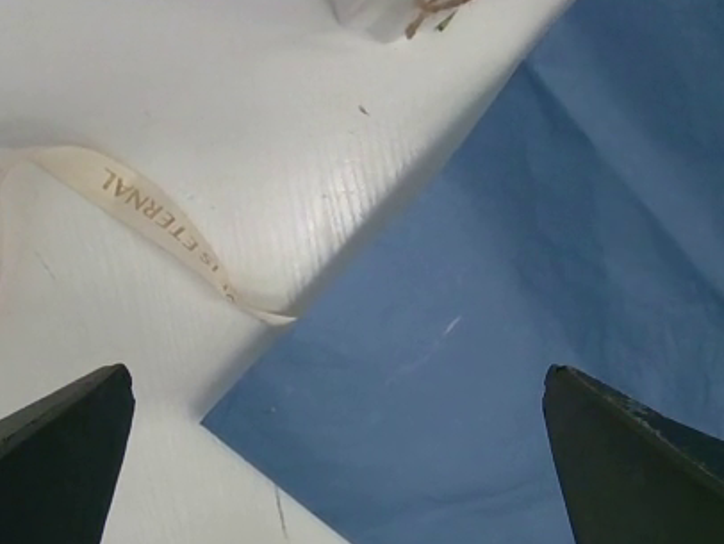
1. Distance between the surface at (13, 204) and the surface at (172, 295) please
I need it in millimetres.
88
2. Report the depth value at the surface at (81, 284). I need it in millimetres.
349
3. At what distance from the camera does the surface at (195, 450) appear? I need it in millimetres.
371
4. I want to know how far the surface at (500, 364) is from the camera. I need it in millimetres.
407
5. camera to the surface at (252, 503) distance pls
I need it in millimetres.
381
